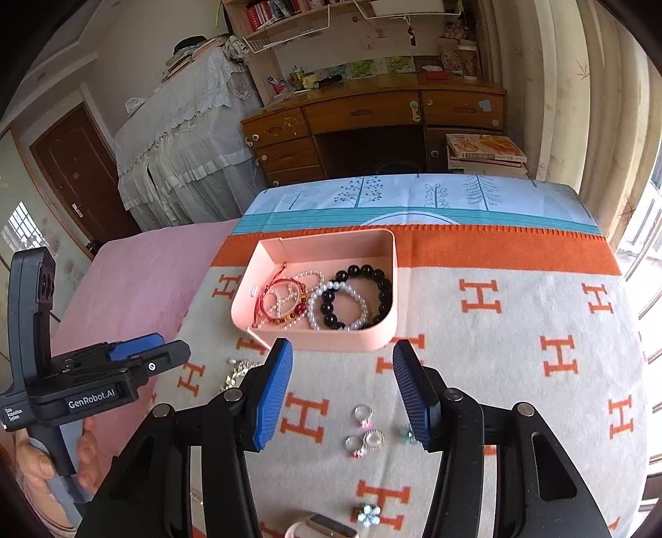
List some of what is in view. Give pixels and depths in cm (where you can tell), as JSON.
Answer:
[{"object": "pink-strapped watch", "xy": [326, 527]}, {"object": "pink box", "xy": [331, 337], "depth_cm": 23.1}, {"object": "white pearl bracelet", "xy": [335, 304]}, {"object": "wooden desk", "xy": [372, 123], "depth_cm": 89.8}, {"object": "black bead bracelet", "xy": [372, 282]}]

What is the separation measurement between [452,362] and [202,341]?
0.32m

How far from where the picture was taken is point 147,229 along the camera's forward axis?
1.78 m

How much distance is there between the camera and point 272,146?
1.09m

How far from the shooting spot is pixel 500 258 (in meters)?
0.27

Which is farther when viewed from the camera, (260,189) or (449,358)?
(260,189)

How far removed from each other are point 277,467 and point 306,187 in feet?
1.55

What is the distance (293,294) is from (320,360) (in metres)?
0.10

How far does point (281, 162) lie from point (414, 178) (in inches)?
38.54

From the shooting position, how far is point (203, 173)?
1.19 metres

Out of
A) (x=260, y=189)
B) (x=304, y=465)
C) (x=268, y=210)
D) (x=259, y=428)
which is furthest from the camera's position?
(x=260, y=189)

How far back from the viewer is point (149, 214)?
5.301ft

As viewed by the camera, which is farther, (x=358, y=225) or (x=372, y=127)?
(x=372, y=127)

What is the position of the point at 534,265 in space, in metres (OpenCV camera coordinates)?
(0.241, -0.025, 0.252)

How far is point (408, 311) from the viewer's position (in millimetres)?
266

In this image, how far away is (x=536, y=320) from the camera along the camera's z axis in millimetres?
213

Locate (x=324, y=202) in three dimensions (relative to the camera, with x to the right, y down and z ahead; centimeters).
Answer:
(-3.2, -14.8, 43.4)

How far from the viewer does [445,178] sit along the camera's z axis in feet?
1.30
